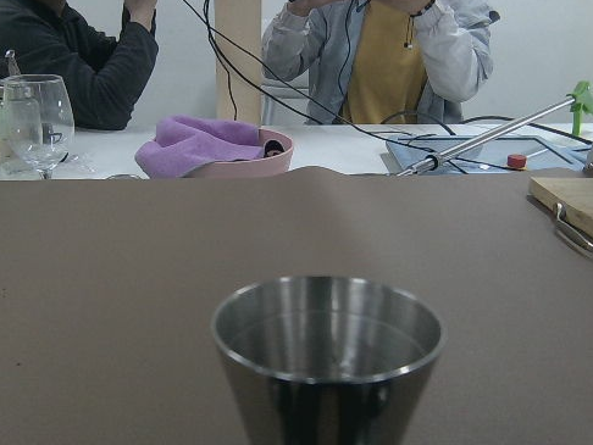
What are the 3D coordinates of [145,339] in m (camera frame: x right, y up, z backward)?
(-0.089, -0.070, -0.335)

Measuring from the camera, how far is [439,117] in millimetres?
1413

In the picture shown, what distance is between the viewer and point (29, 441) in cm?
25.7

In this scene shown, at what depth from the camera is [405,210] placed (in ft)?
1.773

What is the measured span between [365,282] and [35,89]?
1.848 feet

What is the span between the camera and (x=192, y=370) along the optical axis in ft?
1.017

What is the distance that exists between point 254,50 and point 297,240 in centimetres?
77.5

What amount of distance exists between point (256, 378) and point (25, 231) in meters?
0.389

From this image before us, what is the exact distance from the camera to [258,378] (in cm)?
14.8

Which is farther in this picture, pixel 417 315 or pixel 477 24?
pixel 477 24

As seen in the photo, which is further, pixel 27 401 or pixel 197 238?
pixel 197 238

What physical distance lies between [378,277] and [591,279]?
0.510 ft

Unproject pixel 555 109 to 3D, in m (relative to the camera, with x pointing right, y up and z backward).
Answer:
(0.513, 0.225, -1.141)

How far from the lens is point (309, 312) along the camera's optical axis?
0.666 ft

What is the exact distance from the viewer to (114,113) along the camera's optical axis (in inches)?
46.97

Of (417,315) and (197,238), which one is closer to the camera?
(417,315)

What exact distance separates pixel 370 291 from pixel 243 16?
102.1cm

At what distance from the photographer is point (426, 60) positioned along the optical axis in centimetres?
123.2

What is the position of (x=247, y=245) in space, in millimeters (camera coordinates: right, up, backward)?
(-40, -19, -458)

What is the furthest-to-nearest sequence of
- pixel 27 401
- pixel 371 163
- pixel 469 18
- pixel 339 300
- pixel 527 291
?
pixel 469 18
pixel 371 163
pixel 527 291
pixel 27 401
pixel 339 300

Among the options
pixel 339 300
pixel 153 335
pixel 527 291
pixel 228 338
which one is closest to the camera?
pixel 228 338

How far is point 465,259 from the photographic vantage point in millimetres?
449

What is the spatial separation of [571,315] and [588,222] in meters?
0.149
